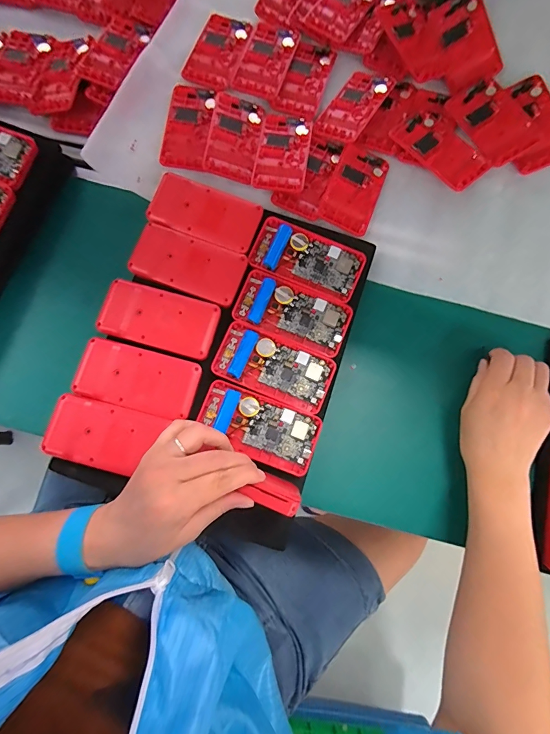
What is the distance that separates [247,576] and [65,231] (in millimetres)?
499

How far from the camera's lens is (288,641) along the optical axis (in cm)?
47.5

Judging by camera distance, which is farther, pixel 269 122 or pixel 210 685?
pixel 269 122

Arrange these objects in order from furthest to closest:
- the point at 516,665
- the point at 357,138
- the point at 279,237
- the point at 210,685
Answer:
the point at 357,138 → the point at 279,237 → the point at 516,665 → the point at 210,685

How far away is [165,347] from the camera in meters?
0.384

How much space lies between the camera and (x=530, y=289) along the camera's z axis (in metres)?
0.414

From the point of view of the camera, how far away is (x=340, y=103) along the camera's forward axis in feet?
1.562

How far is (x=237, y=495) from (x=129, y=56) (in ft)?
1.779

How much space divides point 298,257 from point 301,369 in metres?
0.127

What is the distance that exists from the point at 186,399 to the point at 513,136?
490 mm

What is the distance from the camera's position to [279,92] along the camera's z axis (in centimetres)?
47.3

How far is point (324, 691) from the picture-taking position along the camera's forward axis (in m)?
0.940

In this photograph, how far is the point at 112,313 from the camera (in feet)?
1.266

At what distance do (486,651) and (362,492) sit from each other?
15.8 cm

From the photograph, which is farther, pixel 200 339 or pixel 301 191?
pixel 301 191

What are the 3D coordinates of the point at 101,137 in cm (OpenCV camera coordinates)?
(-19.6, -25.9, 41.8)

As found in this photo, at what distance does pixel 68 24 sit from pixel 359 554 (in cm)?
82.4

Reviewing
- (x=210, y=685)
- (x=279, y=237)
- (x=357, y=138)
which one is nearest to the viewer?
(x=210, y=685)

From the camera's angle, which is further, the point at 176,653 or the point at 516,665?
the point at 516,665

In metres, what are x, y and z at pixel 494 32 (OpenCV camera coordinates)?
(0.277, -0.421, 0.465)

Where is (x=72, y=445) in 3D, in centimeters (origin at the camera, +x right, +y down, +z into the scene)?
(-19.7, 7.6, 35.9)

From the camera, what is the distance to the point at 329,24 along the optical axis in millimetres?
488

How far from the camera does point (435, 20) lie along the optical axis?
490 mm
